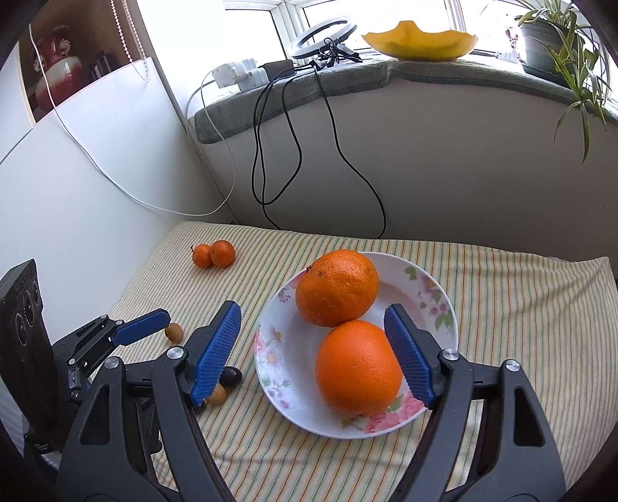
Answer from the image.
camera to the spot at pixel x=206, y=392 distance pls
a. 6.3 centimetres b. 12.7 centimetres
a.

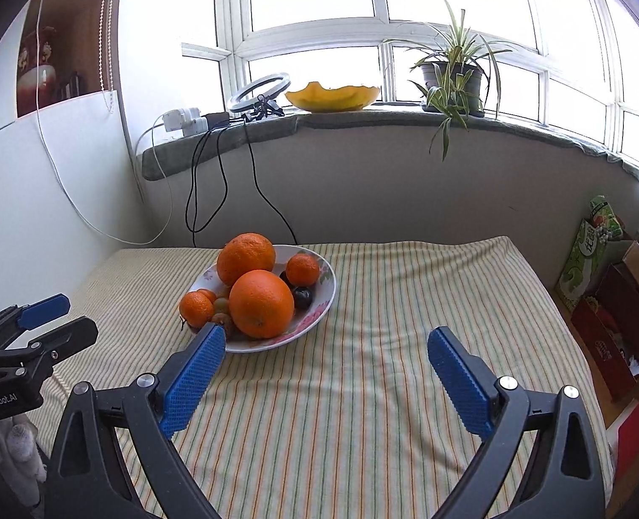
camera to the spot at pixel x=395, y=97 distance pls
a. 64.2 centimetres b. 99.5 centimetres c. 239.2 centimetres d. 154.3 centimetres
b.

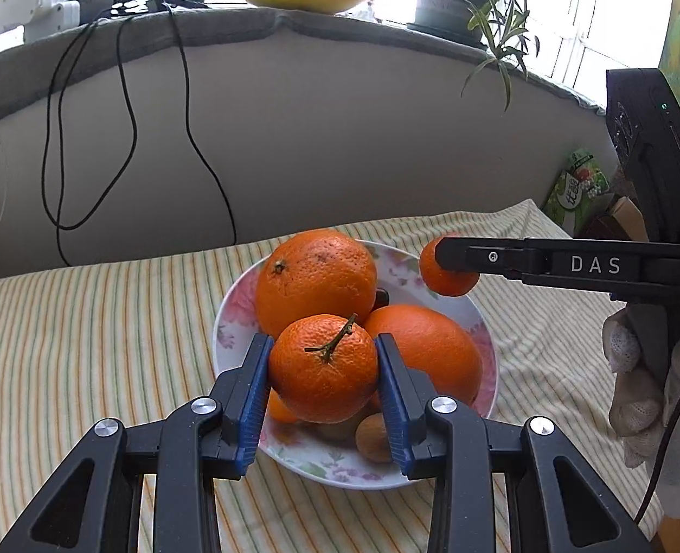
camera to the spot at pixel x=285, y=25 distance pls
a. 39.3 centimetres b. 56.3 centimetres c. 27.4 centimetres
c.

